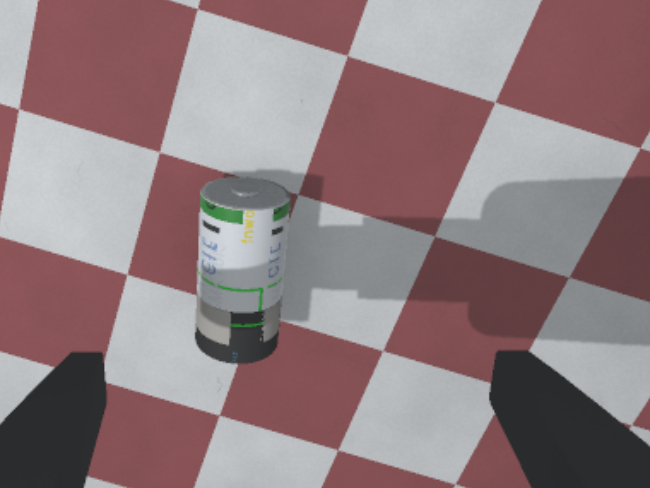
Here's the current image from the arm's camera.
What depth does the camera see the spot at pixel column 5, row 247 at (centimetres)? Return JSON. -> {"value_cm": 20.7}
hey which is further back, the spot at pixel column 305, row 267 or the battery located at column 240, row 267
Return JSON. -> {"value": "spot at pixel column 305, row 267"}
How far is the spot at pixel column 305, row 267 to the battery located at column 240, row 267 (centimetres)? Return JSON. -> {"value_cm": 3.5}
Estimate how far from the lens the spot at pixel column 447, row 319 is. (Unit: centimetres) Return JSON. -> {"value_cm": 22.5}
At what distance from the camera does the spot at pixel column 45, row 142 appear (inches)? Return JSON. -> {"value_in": 7.6}
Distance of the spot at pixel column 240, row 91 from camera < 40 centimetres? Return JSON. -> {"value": true}
